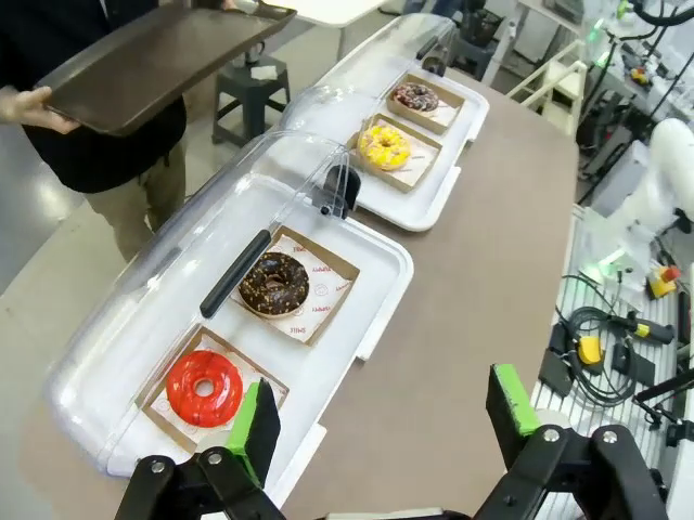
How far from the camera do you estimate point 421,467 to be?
17.42 inches

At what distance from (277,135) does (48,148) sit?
521 millimetres

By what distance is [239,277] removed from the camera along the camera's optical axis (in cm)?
31.8

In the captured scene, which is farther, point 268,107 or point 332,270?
point 268,107

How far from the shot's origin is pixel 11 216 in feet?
4.515

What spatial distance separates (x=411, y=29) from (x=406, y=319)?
50.0 cm

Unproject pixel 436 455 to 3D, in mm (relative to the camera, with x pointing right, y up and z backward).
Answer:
(114, -241, -452)

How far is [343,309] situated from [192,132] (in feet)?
5.480

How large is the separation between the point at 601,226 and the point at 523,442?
0.952m

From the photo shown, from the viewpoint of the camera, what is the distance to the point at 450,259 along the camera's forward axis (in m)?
0.602

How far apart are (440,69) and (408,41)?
26.3 centimetres

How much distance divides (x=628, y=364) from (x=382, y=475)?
66.6 cm

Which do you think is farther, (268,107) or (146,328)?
(268,107)

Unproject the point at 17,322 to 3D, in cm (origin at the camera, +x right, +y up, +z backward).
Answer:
(-132.5, -22.8, -117.7)

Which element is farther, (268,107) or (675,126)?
(268,107)

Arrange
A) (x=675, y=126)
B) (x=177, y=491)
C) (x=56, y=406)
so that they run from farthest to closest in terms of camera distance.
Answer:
(x=675, y=126), (x=56, y=406), (x=177, y=491)

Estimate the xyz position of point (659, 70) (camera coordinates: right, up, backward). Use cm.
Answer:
(200.4, 124.8, -170.5)

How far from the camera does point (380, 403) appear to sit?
476 mm

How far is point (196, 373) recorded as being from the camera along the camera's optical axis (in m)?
0.419

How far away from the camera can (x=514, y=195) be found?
2.311 feet

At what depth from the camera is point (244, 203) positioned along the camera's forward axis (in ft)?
1.258

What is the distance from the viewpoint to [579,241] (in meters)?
0.879

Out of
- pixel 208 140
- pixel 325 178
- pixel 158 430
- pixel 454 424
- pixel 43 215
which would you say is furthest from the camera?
pixel 208 140
